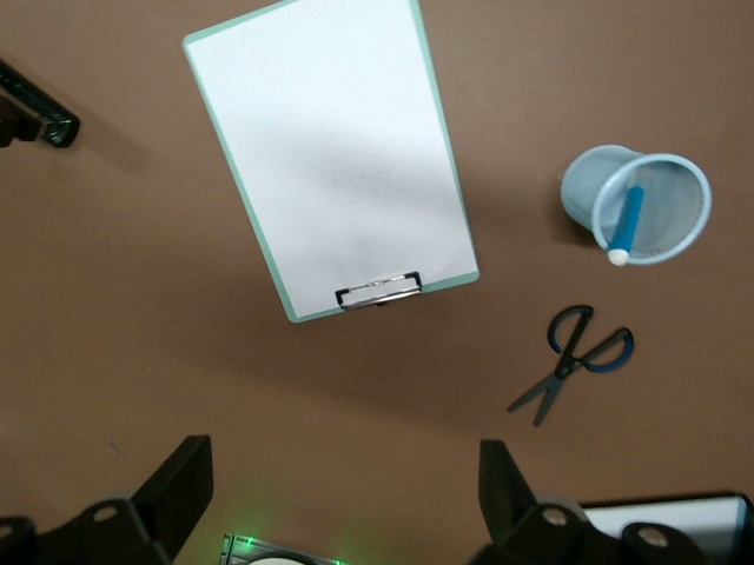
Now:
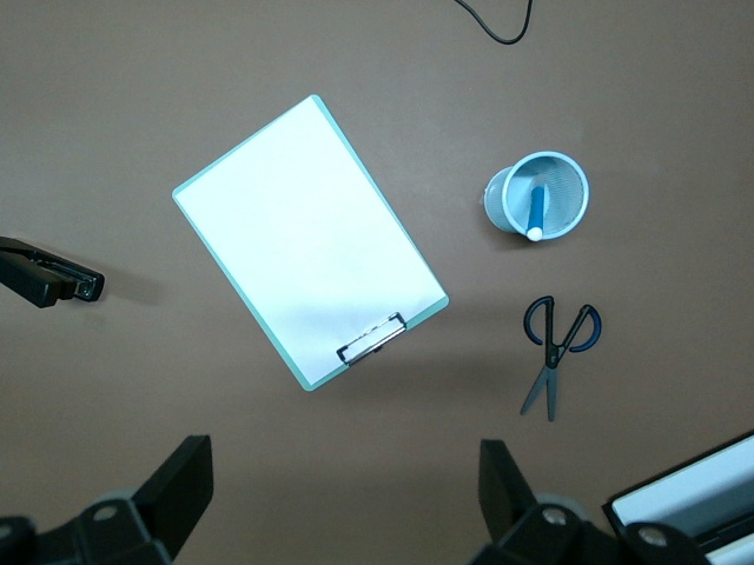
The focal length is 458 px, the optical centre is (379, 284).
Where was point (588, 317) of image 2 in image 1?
[621, 340]
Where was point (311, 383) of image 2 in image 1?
[298, 315]
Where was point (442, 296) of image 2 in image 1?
[473, 269]
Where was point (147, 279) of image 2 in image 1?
[134, 141]
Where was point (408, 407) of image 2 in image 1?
[394, 370]
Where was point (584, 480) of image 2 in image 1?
[544, 486]
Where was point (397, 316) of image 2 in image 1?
[415, 275]
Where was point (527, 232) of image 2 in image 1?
[609, 250]
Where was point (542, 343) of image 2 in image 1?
[560, 351]
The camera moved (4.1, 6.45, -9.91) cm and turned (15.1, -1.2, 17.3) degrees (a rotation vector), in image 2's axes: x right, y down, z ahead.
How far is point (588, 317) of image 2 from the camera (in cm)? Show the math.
In image 1: (621, 340)
Lens distortion: small
Corrected for the turn = (621, 340) rotated by (-15.1, 1.2, -17.3) degrees = (670, 386)
Disparity in x = 670 − 588 = 82 px
Pixels from centre = 670 − 379 = 291 px
Depth = (focal length × move right − pixels from centre × move ahead) / disparity = (458 × 4.1 − 291 × (-9.91)) / 82 = (1877.8 − (-2883.81)) / 82 = 4761.61 / 82 = 58.1 cm
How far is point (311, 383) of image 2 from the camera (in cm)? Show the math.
In image 1: (298, 315)
Lens distortion: small
Corrected for the turn = (298, 315) rotated by (-15.1, 1.2, -17.3) degrees = (336, 463)
Disparity in y = 463 − 383 = 80 px
Pixels from centre = 463 − 284 = 179 px
Depth = (focal length × move down − pixels from centre × move ahead) / disparity = (458 × 6.45 − 179 × (-9.91)) / 80 = (2954.1 − (-1773.89)) / 80 = 4727.99 / 80 = 59.1 cm
